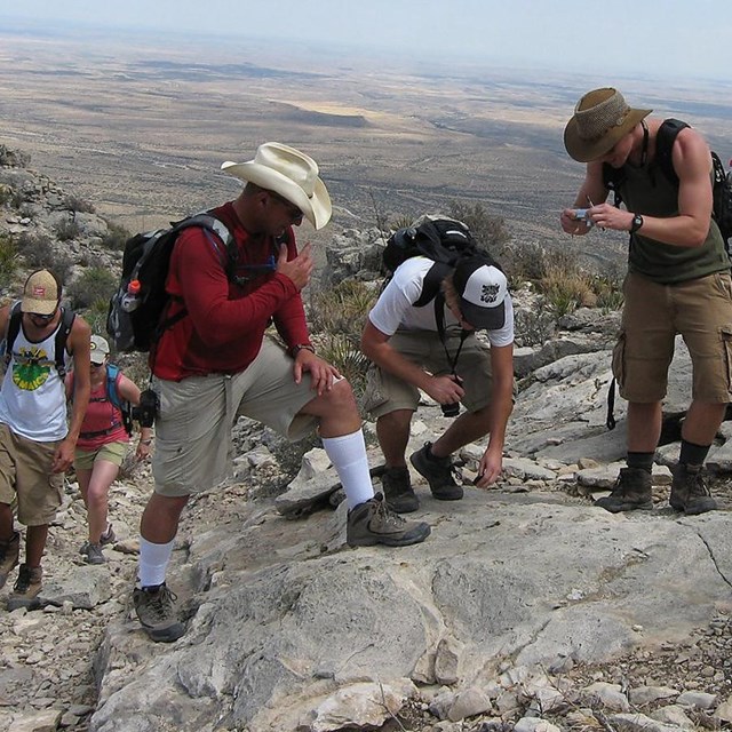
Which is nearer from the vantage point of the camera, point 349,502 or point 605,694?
point 605,694

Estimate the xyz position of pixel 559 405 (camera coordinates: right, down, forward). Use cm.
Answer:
(133, 27, 664)

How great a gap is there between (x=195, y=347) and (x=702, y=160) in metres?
2.11

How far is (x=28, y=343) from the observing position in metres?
4.53

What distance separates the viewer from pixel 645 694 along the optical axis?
2865mm

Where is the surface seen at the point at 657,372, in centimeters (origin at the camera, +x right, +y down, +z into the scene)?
(129, 3, 431)

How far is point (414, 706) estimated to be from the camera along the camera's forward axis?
3066 millimetres

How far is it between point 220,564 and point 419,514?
3.33 ft

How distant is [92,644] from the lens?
14.6 feet

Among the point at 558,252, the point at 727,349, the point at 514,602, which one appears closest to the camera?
the point at 514,602

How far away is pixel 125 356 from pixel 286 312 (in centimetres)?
744

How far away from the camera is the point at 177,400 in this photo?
361cm

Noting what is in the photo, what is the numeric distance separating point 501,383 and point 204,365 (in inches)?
50.0

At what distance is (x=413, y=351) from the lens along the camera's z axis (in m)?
4.34

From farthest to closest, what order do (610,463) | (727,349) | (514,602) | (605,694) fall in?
(610,463) → (727,349) → (514,602) → (605,694)

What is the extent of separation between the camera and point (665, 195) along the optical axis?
157 inches

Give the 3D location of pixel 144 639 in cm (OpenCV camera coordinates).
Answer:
(-90, 112, 396)

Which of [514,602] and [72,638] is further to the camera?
[72,638]

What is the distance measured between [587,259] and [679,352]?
44.9 ft

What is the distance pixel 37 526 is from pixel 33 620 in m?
0.46

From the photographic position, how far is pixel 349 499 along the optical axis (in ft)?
13.1

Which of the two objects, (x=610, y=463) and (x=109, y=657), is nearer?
(x=109, y=657)

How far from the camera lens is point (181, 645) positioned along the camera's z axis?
374cm
